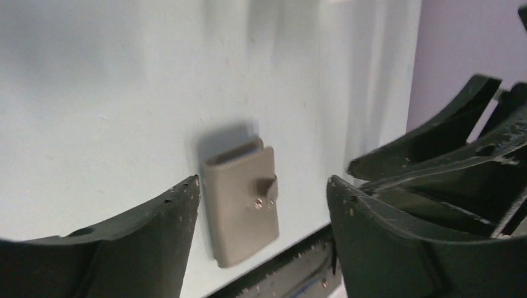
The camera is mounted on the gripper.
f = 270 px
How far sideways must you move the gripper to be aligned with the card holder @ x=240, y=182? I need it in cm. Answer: 2 centimeters left
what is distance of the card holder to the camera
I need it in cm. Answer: roughly 24 centimeters
